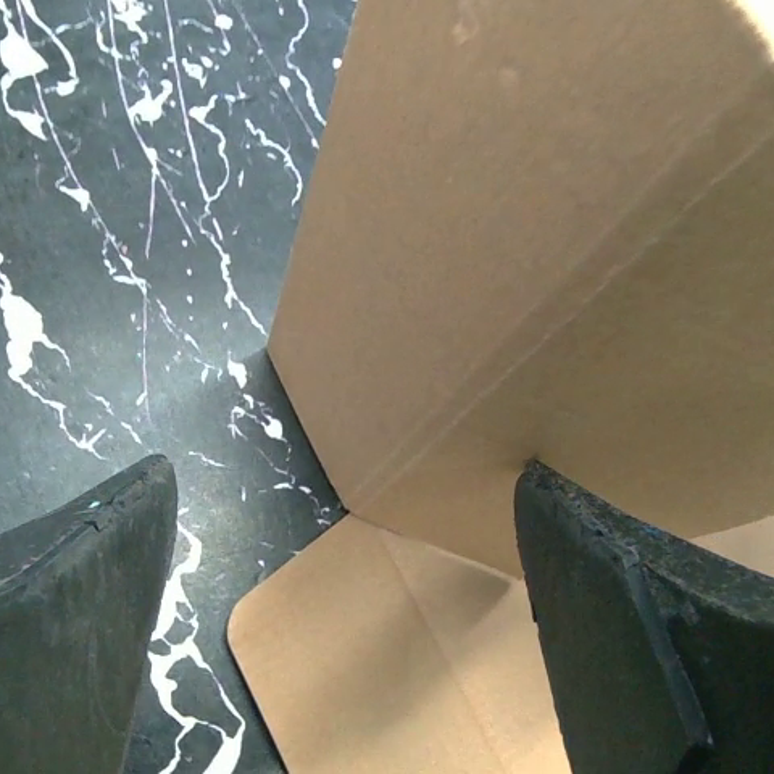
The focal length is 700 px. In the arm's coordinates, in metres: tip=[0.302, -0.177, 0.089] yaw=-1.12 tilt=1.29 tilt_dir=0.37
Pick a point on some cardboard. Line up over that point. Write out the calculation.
Cardboard: pixel (645, 281)
Where the gripper would land: (282, 541)
Error right in the image: about 0.023 m
Error up in the image: about 0.009 m
Image right, in the arm's axes = (cos(yaw), sin(yaw)) = (cos(-1.12), sin(-1.12)) = (0.436, -0.900)
Image up, in the arm's axes = (-sin(yaw), cos(yaw)) = (0.900, 0.436)
Move = error right * image right + error up * image up = 0.023 * (0.436, -0.900) + 0.009 * (0.900, 0.436) = (0.018, -0.017) m
Goal = tip + move = (0.302, -0.177) + (0.018, -0.017) = (0.320, -0.194) m
Length of the move = sqrt(0.018^2 + (-0.017)^2) = 0.025 m
Lined up to begin with (within 0.02 m)? 0.025 >= 0.02, so no
